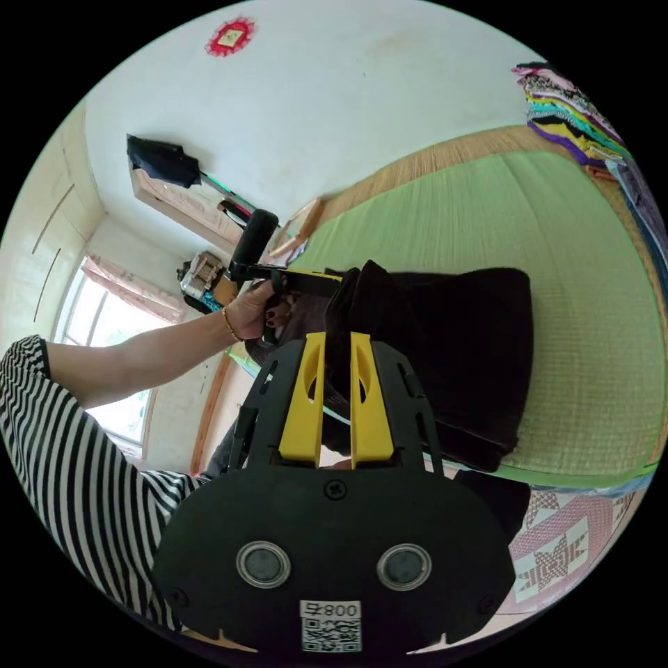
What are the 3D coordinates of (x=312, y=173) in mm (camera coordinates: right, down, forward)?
(-218, -1381, 1277)

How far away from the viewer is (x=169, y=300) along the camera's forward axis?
11.577ft

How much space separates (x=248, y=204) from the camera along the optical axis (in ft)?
5.989

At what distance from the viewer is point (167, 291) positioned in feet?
11.368

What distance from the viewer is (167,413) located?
11.582ft

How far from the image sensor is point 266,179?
1.436m

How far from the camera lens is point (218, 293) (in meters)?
3.473

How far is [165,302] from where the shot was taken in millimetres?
3477

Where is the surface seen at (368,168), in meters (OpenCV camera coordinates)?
(0.219, -1.255, 1.098)

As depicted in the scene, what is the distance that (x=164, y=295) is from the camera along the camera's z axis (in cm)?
343.7

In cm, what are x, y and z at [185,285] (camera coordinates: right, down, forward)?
(-291.7, -105.1, 300.7)

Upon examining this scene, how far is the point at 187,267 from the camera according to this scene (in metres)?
3.163
